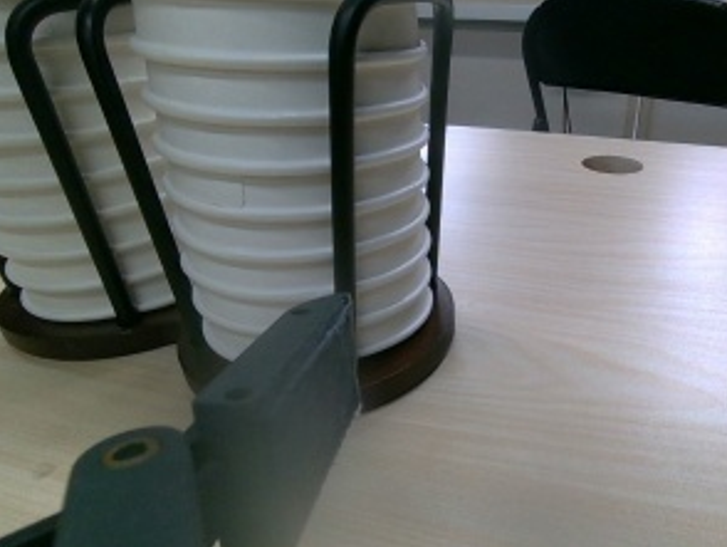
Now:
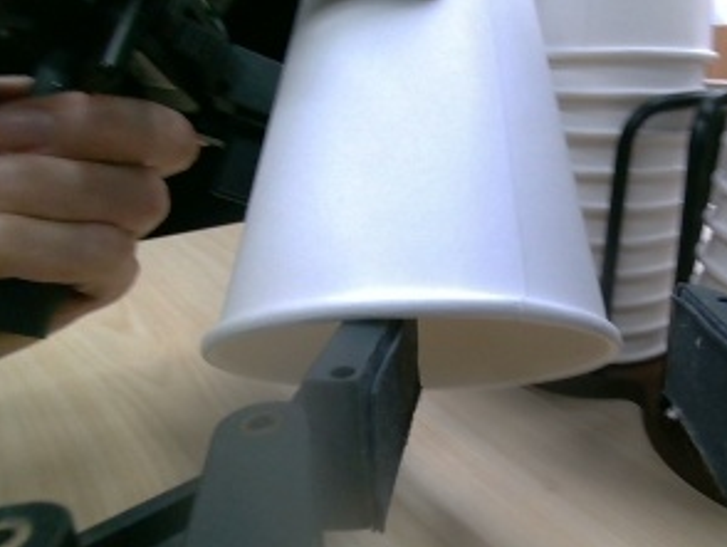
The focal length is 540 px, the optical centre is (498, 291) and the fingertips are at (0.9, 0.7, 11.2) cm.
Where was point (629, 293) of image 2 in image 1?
[121, 234]
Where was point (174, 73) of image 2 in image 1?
out of view
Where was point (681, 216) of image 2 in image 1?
[111, 136]
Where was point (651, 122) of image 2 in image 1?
[41, 26]
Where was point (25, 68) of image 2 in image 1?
out of view
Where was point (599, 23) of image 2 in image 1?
out of view
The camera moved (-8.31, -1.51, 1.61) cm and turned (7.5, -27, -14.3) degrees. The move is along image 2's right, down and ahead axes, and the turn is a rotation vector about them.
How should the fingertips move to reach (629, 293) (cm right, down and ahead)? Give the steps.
Same point in image 1: (121, 234)
Lens distortion: small
With the camera's turn undone = (121, 234) rotated by (-7.5, 27, 14.3) degrees = (435, 262)
Disparity in x = 435 − 629 = -194 px
Pixels from centre = 435 − 498 = -63 px
Depth = (focal length × move right − pixels from centre × move ahead) ÷ disparity = (540 × (-8.31) − (-63) × 1.61) ÷ (-194) = (-4487.4 − (-101.43)) ÷ (-194) = -4385.97 ÷ (-194) = 22.6 cm
Right of the camera = (x − centre x) × depth ÷ focal length = (629 − 498) × 22.6 ÷ 540 = 5.5 cm
Down from the camera = (y − centre y) × depth ÷ focal length = (293 − 291) × 22.6 ÷ 540 = 0.1 cm
From the fingertips = (right, down, depth) − fingertips = (5.5, 0.1, 22.6) − (0.9, 0.7, 11.2) = (4.6, -0.6, 11.4) cm
If I closed now, would that point be between the fingertips? no
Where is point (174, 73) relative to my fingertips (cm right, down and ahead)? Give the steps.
Same point in image 1: out of view, so can't triangulate
Depth by eye ≈ 16.3 cm
Right of the camera ≈ -9.9 cm
Down from the camera ≈ -6.7 cm
From the fingertips = (right, down, depth) − fingertips = (-9.9, -6.7, 16.3) − (0.9, 0.7, 11.2) = (-10.8, -7.4, 5.1) cm
If I closed now, would that point be between the fingertips? no
